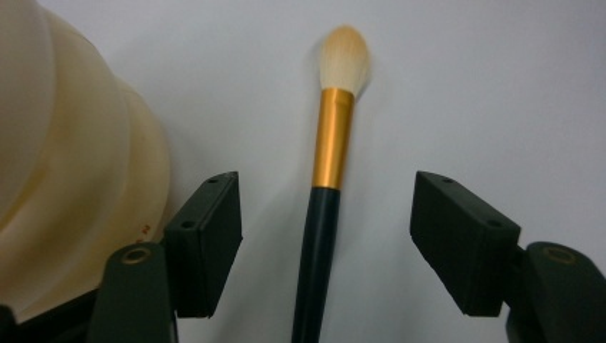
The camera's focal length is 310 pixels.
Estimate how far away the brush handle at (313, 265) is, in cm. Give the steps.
Physical size ≈ 1.1 cm
Edge pixels: (301, 263), (329, 268)
Apparent size = √((329 - 301)² + (268 - 263)²) = 28 px
Depth = focal length × physical size / apparent size = 310 × 1.1 / 28 = 12.2 cm
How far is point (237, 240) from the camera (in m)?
0.094
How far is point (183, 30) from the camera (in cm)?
16.1
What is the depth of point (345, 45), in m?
0.139
